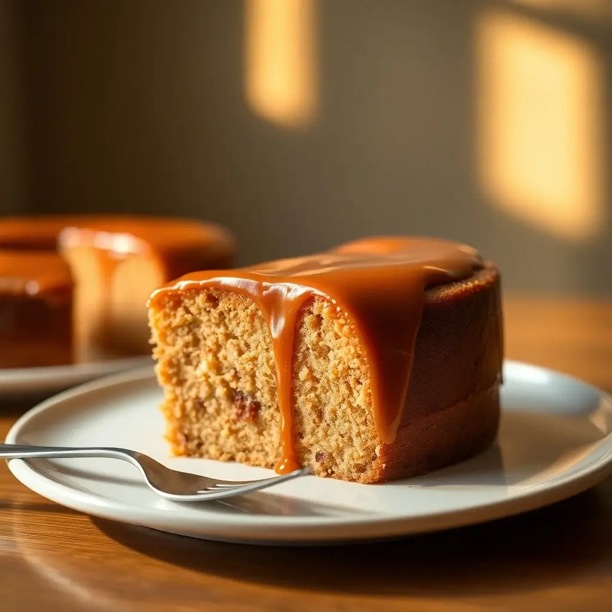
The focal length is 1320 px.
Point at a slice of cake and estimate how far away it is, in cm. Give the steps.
Pixel: (335, 360)
Endpoints: (156, 370), (502, 348)
Size in pixels = √((502 − 156)² + (370 − 348)²) = 347 px
Physical size ≈ 10.5 cm
Depth = focal length × physical size / size in pixels = 1320 × 10.5 / 347 = 39.9 cm
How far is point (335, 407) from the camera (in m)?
0.393
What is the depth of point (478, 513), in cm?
33.4
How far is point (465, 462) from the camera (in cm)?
40.3
